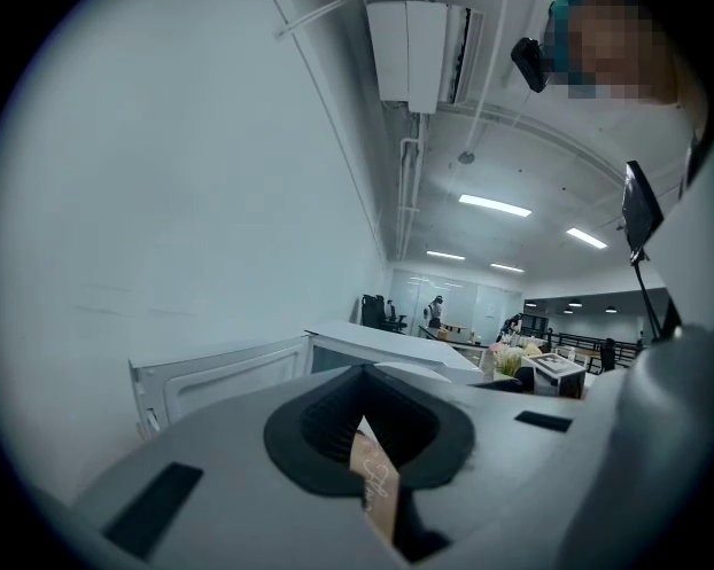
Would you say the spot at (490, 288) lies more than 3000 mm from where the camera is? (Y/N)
Y
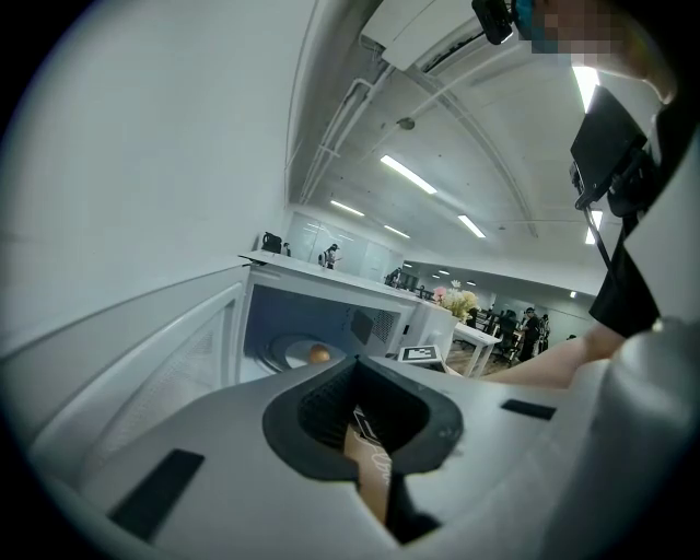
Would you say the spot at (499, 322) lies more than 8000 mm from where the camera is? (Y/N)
N
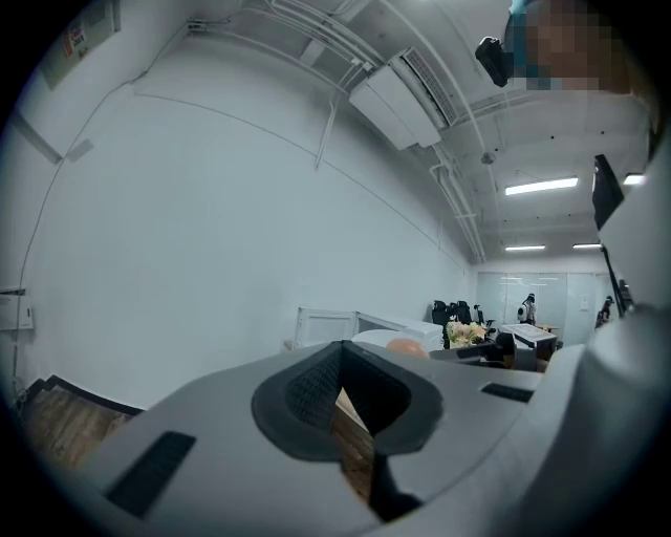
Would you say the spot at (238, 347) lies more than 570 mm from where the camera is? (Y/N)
Y
